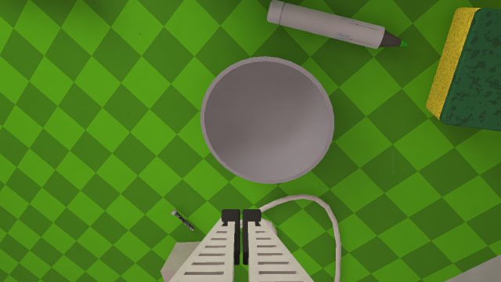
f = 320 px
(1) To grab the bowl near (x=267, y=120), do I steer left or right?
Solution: right
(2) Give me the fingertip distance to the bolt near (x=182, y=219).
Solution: approx. 177 mm
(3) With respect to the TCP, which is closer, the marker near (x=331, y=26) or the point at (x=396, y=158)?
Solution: the marker near (x=331, y=26)
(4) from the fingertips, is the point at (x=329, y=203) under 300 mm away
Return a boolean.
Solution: true
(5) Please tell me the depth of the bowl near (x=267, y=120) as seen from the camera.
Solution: approx. 258 mm
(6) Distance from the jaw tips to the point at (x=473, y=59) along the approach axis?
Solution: approx. 64 mm
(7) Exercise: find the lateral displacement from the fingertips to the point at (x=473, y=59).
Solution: 137 mm to the right
